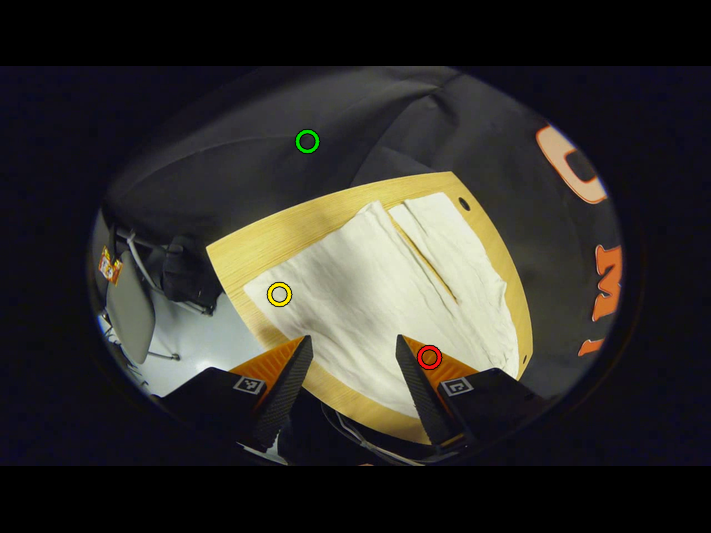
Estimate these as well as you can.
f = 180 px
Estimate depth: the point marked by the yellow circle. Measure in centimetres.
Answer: 19.8 cm.
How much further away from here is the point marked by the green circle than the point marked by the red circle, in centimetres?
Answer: 27.5 cm.
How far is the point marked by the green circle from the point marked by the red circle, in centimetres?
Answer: 59.7 cm.
